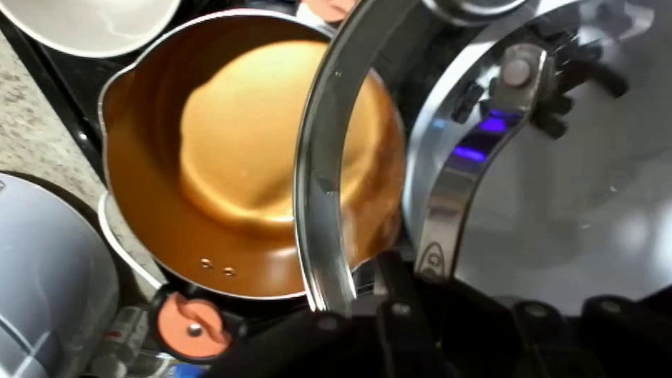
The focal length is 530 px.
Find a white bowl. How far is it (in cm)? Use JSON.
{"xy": [94, 11], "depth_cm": 42.8}
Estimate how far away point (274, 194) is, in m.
0.54
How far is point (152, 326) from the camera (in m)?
0.43
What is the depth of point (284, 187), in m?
0.54
